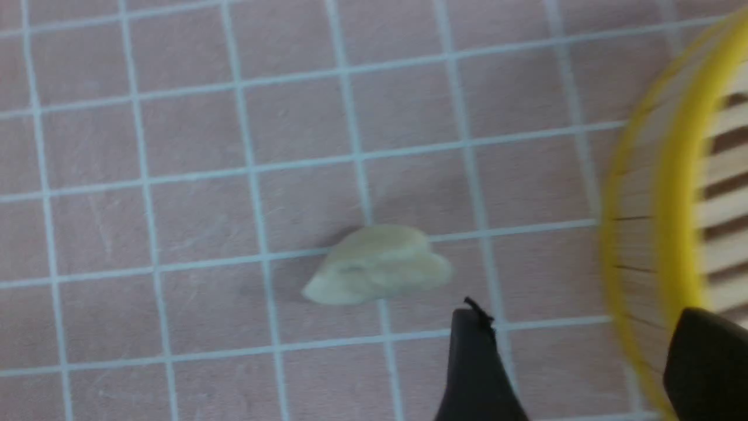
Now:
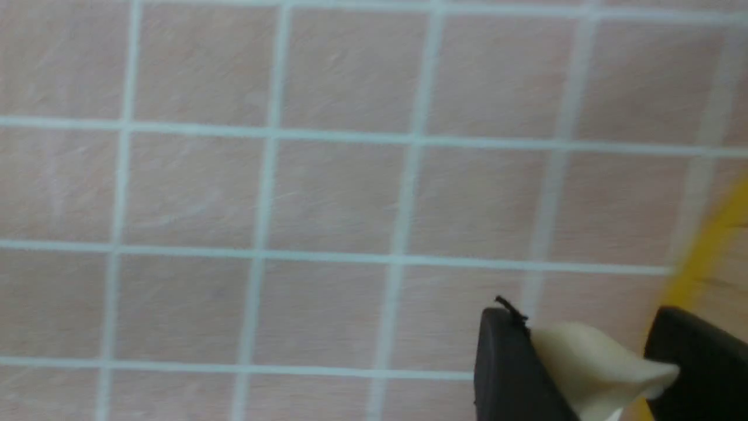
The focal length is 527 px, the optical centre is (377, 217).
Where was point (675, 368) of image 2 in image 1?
on the gripper
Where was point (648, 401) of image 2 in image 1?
on the gripper
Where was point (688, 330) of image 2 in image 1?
on the gripper
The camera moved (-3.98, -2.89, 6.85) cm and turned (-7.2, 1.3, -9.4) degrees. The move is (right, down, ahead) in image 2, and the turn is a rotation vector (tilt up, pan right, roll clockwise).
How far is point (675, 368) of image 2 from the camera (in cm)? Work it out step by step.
Match in image 1: it moves with the camera, so can't triangulate
Depth by eye ≈ 10.0 cm
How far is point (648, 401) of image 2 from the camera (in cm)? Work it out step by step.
Match in image 1: it moves with the camera, so can't triangulate
Depth by eye ≈ 11.0 cm
